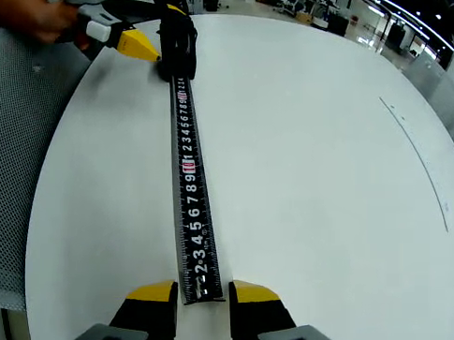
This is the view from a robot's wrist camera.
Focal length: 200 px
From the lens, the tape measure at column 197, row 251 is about 13.1 centimeters away.
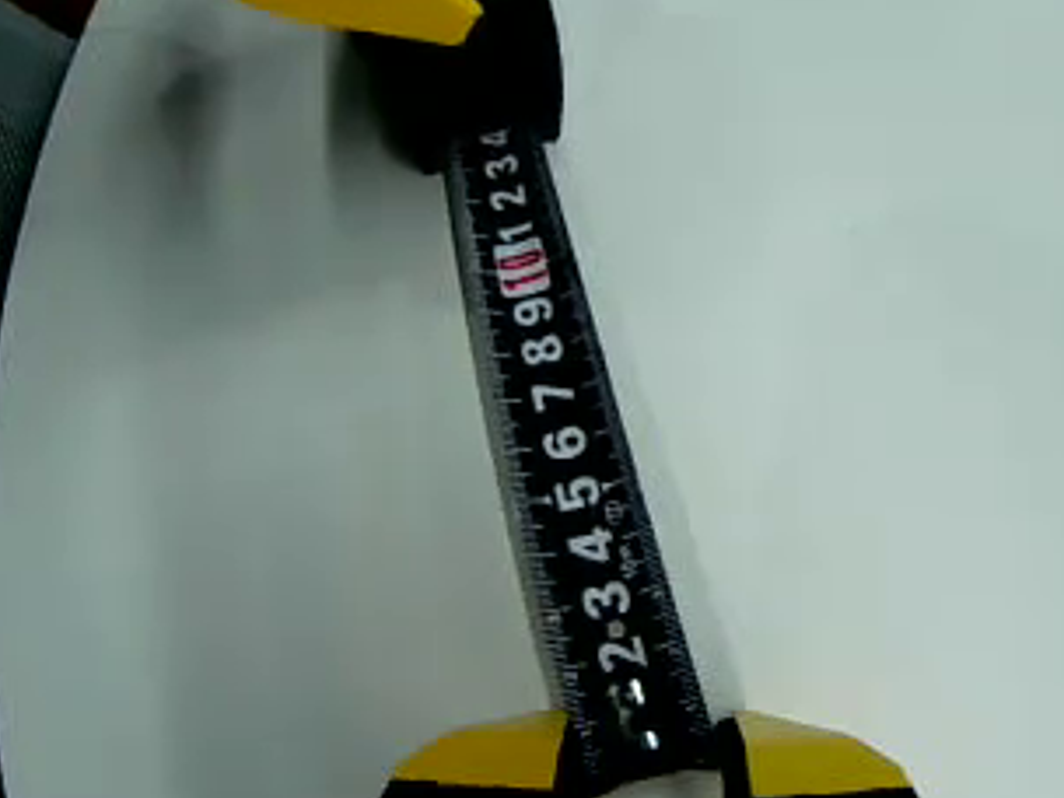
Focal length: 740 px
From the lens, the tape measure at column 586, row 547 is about 12.7 centimeters away.
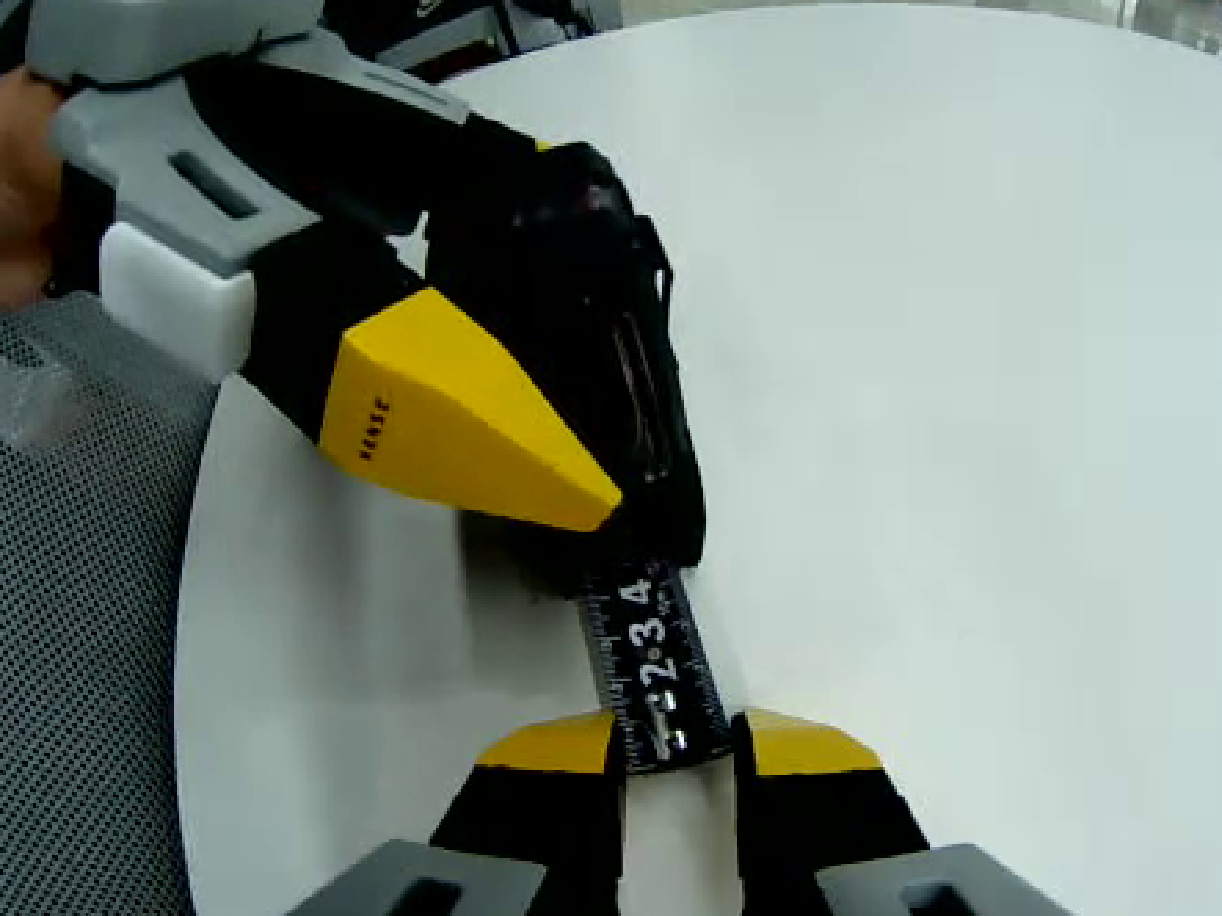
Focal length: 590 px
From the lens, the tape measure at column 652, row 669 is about 12.1 centimeters away.
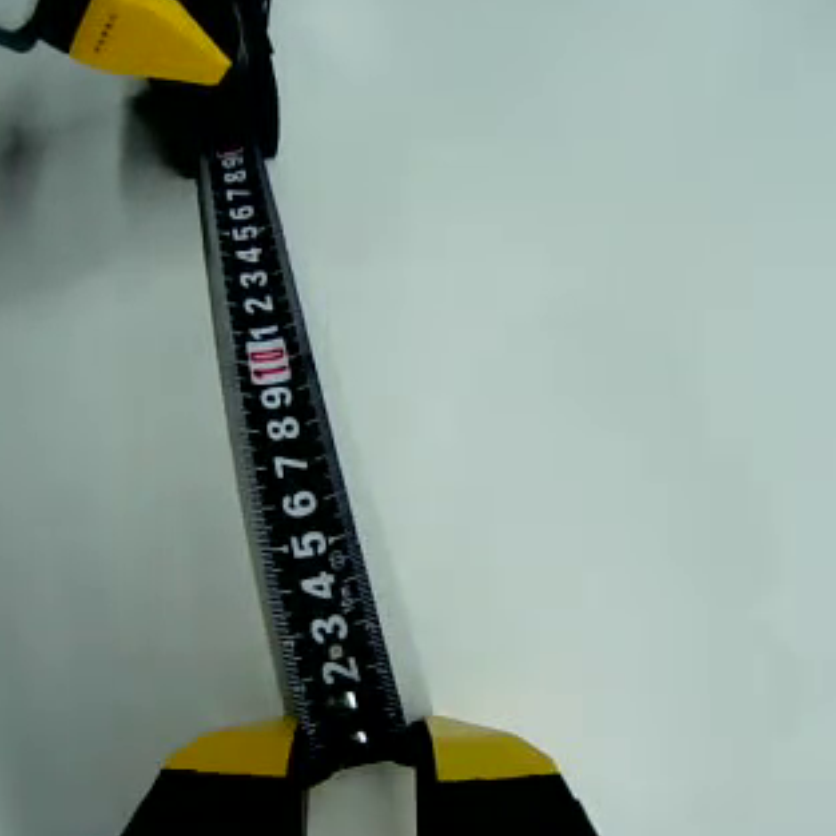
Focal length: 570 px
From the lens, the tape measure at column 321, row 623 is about 12.4 centimeters away.
